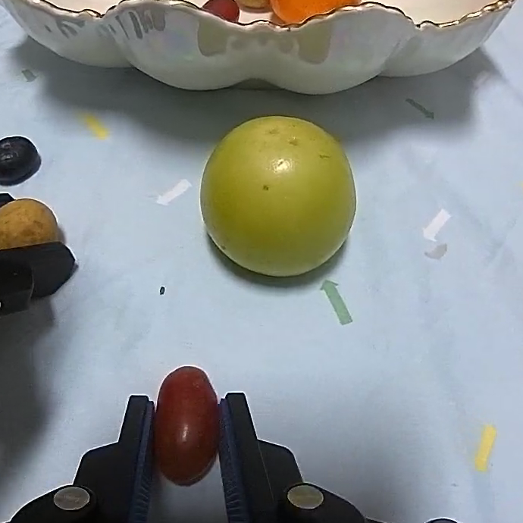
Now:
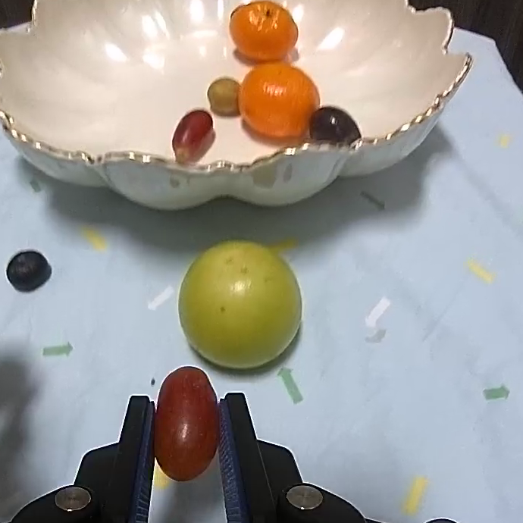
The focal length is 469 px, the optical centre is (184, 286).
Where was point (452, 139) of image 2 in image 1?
[497, 64]
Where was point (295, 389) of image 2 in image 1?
[342, 308]
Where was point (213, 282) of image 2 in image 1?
[252, 156]
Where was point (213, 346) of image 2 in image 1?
[245, 242]
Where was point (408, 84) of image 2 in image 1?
out of view
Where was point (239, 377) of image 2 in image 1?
[273, 288]
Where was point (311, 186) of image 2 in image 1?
[360, 72]
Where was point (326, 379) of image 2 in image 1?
[379, 297]
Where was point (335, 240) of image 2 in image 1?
[381, 143]
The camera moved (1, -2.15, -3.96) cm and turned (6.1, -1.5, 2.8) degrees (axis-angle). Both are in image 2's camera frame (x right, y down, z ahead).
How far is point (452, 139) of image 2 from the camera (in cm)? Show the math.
Match in image 1: (497, 64)
Lens distortion: too large to triangulate
Depth by eye ≈ 24.3 cm
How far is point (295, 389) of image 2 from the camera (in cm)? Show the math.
Match in image 1: (342, 308)
Lens distortion: too large to triangulate
Depth by eye ≈ 17.8 cm
